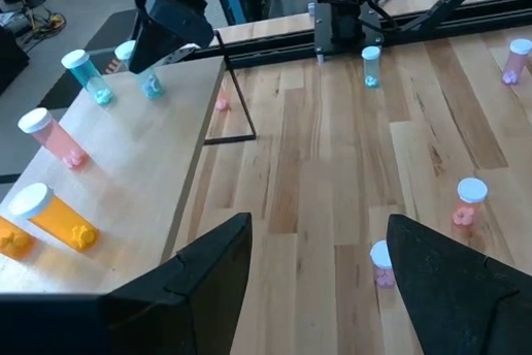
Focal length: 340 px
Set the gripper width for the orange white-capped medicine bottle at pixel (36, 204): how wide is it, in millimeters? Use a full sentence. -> The span of the orange white-capped medicine bottle at pixel (36, 204) from edge to edge is 25 mm.
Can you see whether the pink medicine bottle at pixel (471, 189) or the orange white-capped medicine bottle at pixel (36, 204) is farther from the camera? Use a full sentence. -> Seen from the camera, of the pink medicine bottle at pixel (471, 189) and the orange white-capped medicine bottle at pixel (36, 204) the further one is the pink medicine bottle.
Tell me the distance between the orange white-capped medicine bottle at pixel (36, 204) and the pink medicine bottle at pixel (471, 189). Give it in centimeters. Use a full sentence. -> Measured point to point, the orange white-capped medicine bottle at pixel (36, 204) and the pink medicine bottle at pixel (471, 189) are 36.8 cm apart.
